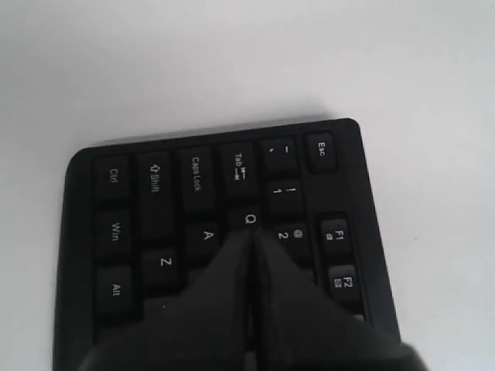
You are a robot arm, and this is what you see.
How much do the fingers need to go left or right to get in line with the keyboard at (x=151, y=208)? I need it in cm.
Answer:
left: 4.3 cm
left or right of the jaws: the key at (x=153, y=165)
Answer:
left
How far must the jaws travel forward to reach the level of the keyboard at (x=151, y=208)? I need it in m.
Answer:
~0.052 m
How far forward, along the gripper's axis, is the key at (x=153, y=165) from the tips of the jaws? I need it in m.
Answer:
~0.064 m
